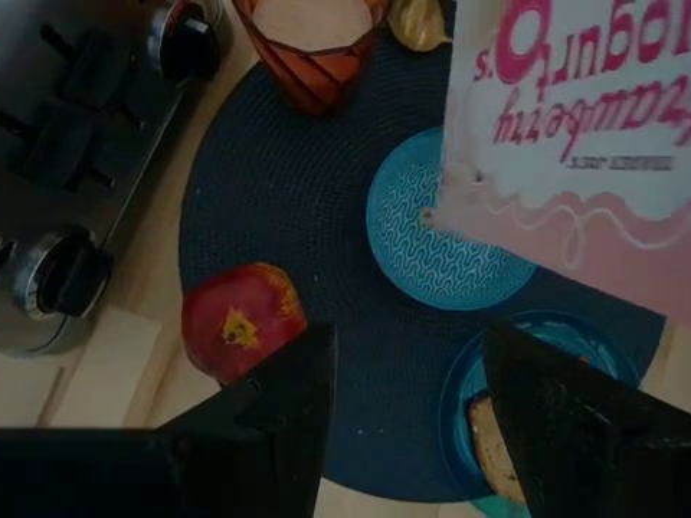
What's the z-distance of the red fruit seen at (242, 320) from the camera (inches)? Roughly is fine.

That's 10 in.

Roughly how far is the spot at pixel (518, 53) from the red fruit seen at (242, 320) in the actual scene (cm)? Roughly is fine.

That's roughly 19 cm.

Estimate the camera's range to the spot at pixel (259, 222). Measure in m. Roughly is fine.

Depth: 0.35 m.

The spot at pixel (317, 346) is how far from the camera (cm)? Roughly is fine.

I'd estimate 9 cm.

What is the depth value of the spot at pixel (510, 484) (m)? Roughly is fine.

The camera is 0.33 m from the spot at pixel (510, 484).

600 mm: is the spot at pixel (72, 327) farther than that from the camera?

No

